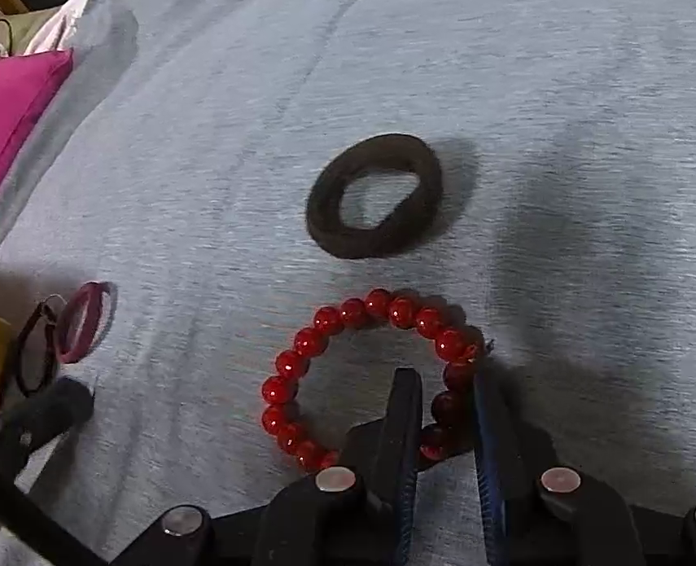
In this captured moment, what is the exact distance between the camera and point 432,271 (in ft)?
0.495

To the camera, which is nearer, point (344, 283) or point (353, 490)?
point (353, 490)

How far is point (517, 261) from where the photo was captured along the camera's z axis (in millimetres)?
139

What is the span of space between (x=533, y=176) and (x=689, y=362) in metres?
0.076

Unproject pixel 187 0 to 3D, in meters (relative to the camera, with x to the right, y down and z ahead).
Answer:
(-0.174, -0.275, 0.428)

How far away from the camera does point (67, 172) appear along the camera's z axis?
0.383 m

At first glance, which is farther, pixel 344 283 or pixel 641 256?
pixel 344 283

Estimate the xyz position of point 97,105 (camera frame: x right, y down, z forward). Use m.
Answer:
(-0.264, -0.172, 0.444)

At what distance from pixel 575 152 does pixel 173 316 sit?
16.7 cm

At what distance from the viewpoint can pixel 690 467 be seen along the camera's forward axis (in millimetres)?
93

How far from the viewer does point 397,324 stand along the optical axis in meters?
0.144

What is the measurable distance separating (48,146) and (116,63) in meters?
0.112

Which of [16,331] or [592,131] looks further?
[16,331]

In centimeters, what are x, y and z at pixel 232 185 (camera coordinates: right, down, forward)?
(-5.4, -4.4, 22.4)

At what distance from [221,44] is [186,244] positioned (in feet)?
0.653

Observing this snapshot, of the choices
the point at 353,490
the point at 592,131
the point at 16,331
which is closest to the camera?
the point at 353,490

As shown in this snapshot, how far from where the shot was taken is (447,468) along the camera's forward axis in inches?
4.81

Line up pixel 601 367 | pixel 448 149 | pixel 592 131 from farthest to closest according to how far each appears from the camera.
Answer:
pixel 448 149 → pixel 592 131 → pixel 601 367

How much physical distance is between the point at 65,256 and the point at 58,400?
148mm

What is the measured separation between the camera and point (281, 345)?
0.547 ft

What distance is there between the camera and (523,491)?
0.072 metres

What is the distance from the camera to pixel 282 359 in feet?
0.497

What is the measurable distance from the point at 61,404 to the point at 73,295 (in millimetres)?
98
